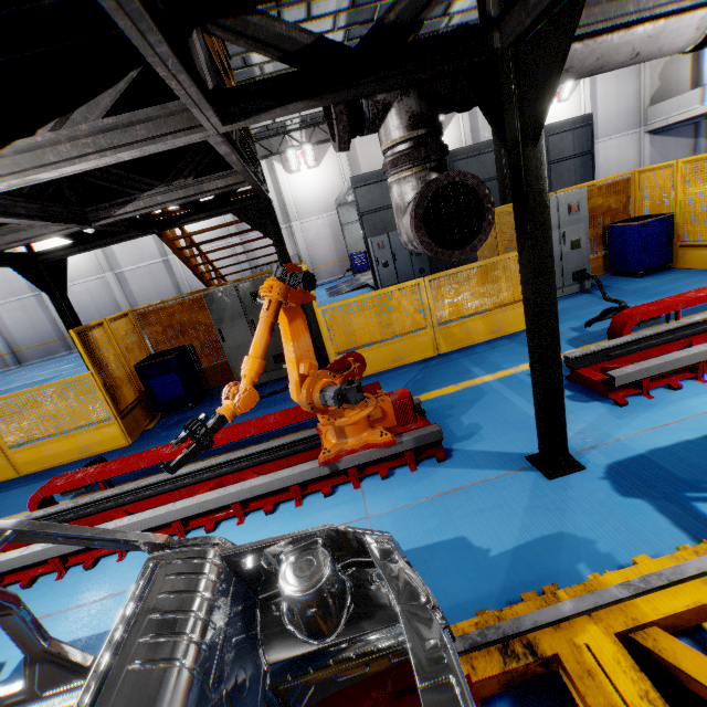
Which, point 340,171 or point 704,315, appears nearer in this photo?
point 704,315

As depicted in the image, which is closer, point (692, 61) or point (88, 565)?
point (88, 565)

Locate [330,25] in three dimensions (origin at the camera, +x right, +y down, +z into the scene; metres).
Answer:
(-0.77, -11.13, 12.02)

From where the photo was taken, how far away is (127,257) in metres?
22.1

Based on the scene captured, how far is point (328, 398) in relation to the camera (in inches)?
137

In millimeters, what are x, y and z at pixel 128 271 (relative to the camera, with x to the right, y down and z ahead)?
(-14199, -5198, 22328)

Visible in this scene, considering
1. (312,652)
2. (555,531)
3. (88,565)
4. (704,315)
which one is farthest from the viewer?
(704,315)

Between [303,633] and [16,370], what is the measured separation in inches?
1132

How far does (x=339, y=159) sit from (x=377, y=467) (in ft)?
73.0

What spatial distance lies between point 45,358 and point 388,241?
945 inches

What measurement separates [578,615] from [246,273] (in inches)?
927

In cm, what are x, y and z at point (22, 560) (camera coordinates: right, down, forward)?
(-339, 213, 363)

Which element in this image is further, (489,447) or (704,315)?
(704,315)

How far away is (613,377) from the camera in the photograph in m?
3.90

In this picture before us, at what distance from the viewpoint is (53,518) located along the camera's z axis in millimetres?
4344

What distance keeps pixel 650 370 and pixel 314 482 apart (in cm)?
392

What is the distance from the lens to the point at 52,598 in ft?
11.4

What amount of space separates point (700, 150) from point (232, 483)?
36.0 meters

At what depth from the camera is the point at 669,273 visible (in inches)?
304

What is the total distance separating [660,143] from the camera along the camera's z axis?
2414 cm

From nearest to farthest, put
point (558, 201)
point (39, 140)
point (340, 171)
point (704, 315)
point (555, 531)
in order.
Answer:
point (39, 140)
point (555, 531)
point (704, 315)
point (558, 201)
point (340, 171)

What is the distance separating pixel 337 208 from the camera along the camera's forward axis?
21.0 m

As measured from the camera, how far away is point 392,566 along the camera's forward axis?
1772 mm
